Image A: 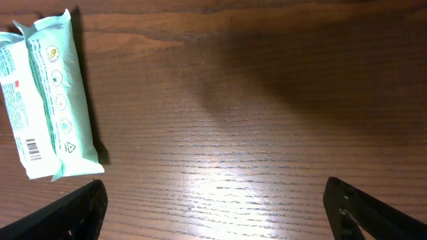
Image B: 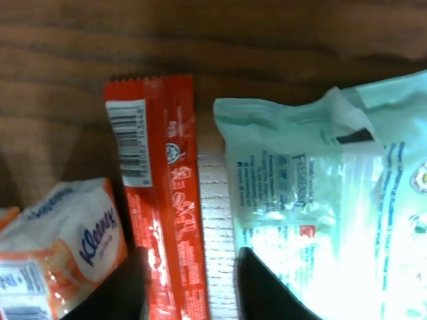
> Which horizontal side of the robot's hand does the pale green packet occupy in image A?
left
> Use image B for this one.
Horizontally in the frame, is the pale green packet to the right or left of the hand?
right
